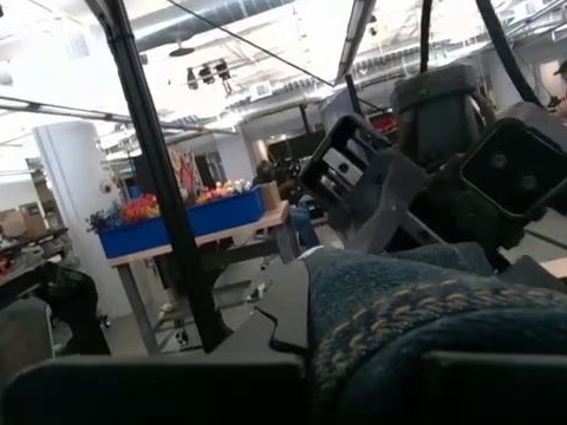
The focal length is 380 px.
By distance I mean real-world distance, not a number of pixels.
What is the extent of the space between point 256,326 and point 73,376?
37mm

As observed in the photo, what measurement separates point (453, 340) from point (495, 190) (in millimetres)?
200

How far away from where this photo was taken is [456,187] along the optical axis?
9.05 inches

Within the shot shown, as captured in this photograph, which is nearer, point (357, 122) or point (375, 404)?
point (375, 404)

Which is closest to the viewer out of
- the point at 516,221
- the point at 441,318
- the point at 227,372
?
the point at 227,372

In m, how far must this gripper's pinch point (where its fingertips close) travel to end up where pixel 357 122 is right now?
0.166

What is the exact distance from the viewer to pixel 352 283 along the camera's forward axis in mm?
82

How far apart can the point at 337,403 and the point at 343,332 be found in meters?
0.011

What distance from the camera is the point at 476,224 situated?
0.224m

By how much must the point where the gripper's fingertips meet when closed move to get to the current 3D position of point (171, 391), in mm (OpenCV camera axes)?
(-18, -3, -75)

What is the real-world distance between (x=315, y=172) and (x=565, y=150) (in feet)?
0.456

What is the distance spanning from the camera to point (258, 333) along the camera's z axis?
2.56 inches

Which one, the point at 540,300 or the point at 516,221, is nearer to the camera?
the point at 540,300

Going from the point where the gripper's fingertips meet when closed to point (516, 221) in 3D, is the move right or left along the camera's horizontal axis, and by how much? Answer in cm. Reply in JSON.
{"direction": "right", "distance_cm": 12.5}

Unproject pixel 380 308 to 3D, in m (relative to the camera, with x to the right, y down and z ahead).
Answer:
(0.016, 0.016, 0.063)

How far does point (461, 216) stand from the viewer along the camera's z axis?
0.747 feet

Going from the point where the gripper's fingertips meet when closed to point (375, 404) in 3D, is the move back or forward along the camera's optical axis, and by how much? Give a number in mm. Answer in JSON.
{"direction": "back", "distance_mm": 56}

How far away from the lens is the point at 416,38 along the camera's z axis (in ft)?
15.899

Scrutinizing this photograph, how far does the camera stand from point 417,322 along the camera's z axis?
5.6 centimetres

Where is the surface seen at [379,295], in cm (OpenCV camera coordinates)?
(1.7, 1.5, 7.0)

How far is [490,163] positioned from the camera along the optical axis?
0.224 meters

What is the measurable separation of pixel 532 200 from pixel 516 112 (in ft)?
0.170

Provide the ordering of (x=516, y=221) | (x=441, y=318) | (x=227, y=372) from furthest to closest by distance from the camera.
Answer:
(x=516, y=221)
(x=441, y=318)
(x=227, y=372)

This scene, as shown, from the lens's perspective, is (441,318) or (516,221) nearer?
(441,318)

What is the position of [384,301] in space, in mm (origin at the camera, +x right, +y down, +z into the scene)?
(17, 15, 66)

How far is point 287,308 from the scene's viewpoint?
0.075 metres

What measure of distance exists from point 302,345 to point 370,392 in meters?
0.012
